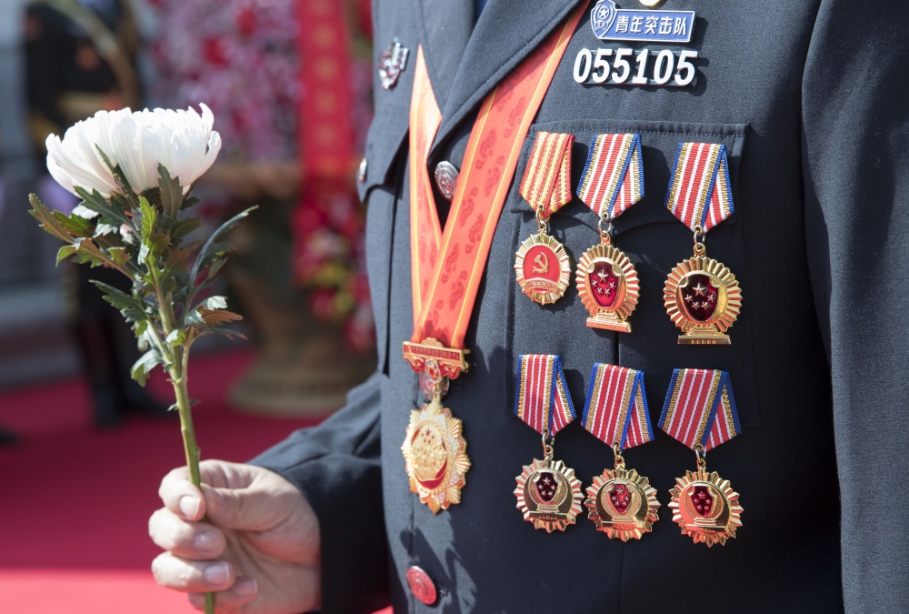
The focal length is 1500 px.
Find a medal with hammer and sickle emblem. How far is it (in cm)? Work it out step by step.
Location: (545, 201)
Opposite edges: (540, 303), (551, 134)
Span in the image = √((551 - 540)² + (303 - 134)²) = 169 px
Real span ≈ 9.3 cm
Depth = focal length × real span / span in the image = 1500 × 9.3 / 169 = 82.5 cm
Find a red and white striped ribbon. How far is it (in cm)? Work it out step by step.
Location: (700, 186)
Opposite edges: (700, 143), (704, 231)
Span in the image = √((704 - 700)² + (231 - 143)²) = 88 px
Real span ≈ 4.6 cm
Depth = focal length × real span / span in the image = 1500 × 4.6 / 88 = 78.4 cm
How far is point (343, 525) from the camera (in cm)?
97.4
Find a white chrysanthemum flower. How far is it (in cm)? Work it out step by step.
Location: (134, 149)
Opposite edges: (47, 160), (220, 136)
Span in the image = √((220 - 47)² + (160 - 136)²) = 175 px
Real span ≈ 9.2 cm
Depth = focal length × real span / span in the image = 1500 × 9.2 / 175 = 78.9 cm
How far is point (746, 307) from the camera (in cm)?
78.9
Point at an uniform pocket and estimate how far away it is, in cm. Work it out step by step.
Location: (648, 262)
Opposite edges: (621, 123), (654, 420)
Span in the image = √((654 - 621)² + (420 - 123)²) = 299 px
Real span ≈ 16.1 cm
Depth = focal length × real span / span in the image = 1500 × 16.1 / 299 = 80.8 cm
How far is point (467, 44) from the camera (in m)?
0.866
